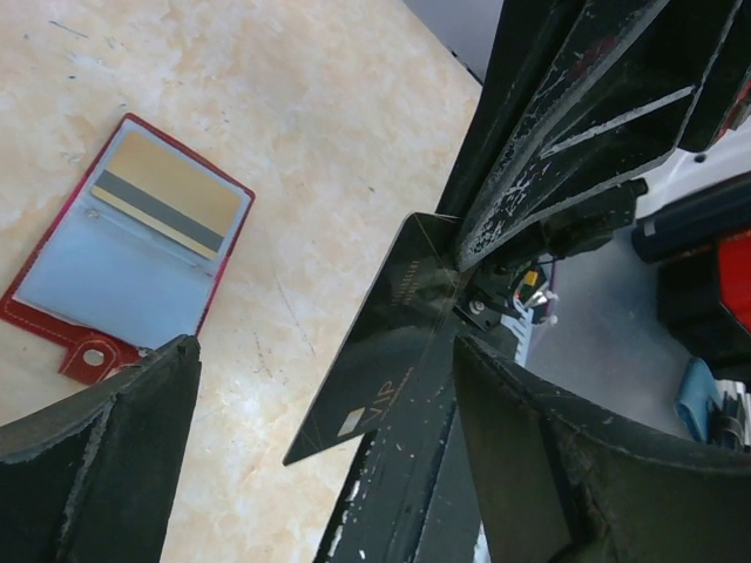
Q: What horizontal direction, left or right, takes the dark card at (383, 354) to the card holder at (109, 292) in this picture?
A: left
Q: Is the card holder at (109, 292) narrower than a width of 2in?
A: No.
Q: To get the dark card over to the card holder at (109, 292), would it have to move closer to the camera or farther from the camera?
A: farther
